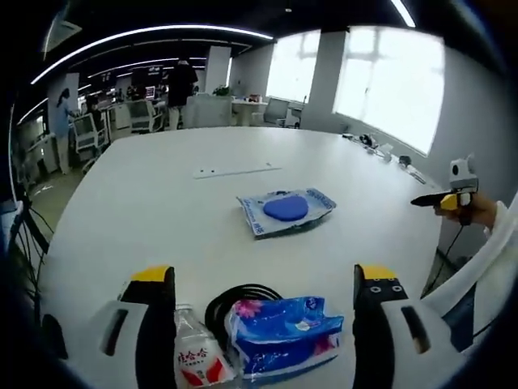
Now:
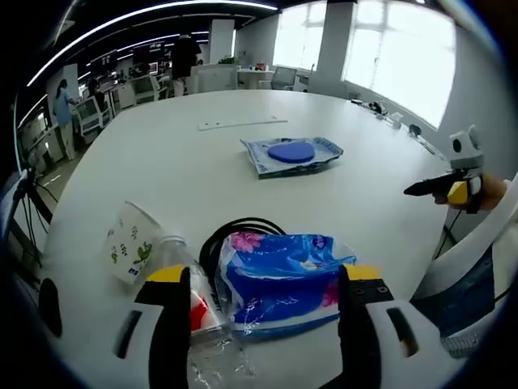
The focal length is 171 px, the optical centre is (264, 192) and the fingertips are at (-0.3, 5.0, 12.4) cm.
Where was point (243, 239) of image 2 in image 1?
[245, 307]
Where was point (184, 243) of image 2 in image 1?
[191, 309]
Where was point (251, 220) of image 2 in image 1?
[249, 286]
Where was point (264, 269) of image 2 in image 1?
[266, 335]
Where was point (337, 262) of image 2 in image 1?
[327, 320]
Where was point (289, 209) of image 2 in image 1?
[284, 271]
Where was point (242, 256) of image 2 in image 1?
[246, 324]
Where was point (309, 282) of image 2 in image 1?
[303, 341]
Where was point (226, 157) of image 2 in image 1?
[221, 213]
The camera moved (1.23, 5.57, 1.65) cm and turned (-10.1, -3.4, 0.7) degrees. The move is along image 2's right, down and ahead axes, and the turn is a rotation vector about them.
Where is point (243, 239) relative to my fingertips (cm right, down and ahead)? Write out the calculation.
In image 1: (245, 307)
Lens distortion: too large to triangulate
Estimated depth: about 17.9 cm
Right of the camera = (x - centre x) * depth / focal length = (243 - 264) * 17.9 / 171 = -2.2 cm
Down from the camera = (y - centre y) * depth / focal length = (239 - 192) * 17.9 / 171 = 4.9 cm
Offset = (right, down, depth) - fingertips = (-2.2, 4.9, 17.9) - (-0.3, 5.0, 12.4) = (-1.9, -0.1, 5.5) cm
Between the fingers? no
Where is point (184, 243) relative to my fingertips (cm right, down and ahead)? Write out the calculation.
In image 1: (191, 309)
Lens distortion: too large to triangulate
Estimated depth: about 16.5 cm
Right of the camera: about -8.7 cm
Down from the camera: about 5.5 cm
Offset = (right, down, depth) - fingertips = (-8.7, 5.5, 16.5) - (-0.3, 5.0, 12.4) = (-8.4, 0.5, 4.1) cm
Between the fingers? no
